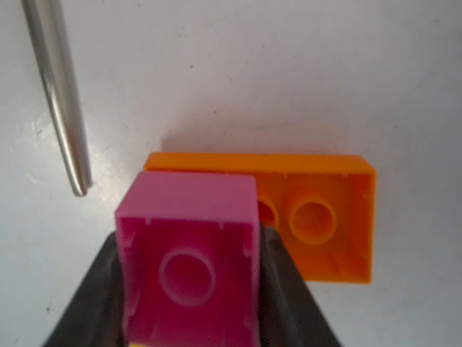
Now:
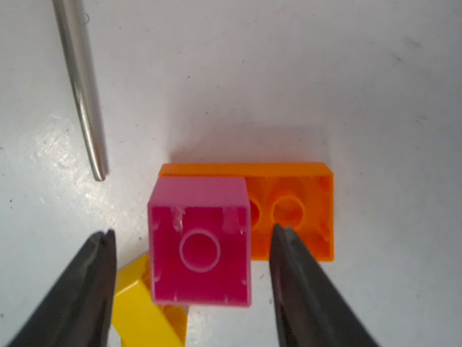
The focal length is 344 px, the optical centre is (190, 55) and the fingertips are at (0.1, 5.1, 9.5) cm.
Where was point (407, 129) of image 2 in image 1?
out of view
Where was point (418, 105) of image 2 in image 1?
out of view
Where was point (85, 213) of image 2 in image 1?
[64, 233]
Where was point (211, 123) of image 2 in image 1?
[222, 125]
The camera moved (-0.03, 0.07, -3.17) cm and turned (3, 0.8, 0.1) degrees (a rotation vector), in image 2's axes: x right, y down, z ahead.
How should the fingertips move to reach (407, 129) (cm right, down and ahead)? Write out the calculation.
Match in image 1: out of view, so can't triangulate
Depth by eye ≈ 13.6 cm
Right of the camera ≈ 8.6 cm
Down from the camera ≈ 2.7 cm
From the fingertips = (right, down, depth) - fingertips = (8.6, 2.7, 13.6) - (0.1, 5.1, 9.5) = (8.5, -2.4, 4.1) cm
Is that point where the fingertips would close? no
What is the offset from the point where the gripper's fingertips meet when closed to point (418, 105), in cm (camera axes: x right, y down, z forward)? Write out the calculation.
Match in image 1: out of view, so can't triangulate
Depth by eye ≈ 13.5 cm
Right of the camera ≈ 9.0 cm
Down from the camera ≈ 1.8 cm
From the fingertips = (right, down, depth) - fingertips = (9.0, 1.8, 13.5) - (0.1, 5.1, 9.5) = (8.9, -3.3, 4.0) cm
Is that point where the fingertips would close? no
